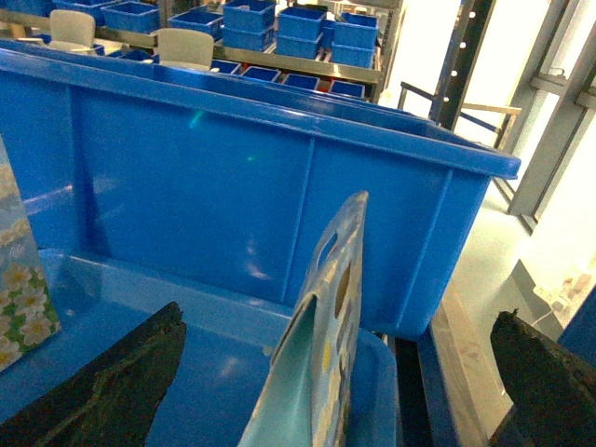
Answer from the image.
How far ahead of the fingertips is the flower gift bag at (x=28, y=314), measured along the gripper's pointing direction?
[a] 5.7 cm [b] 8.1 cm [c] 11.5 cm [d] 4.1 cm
c
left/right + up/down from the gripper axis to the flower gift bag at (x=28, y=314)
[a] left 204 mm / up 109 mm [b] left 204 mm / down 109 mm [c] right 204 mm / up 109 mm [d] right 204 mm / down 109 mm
b
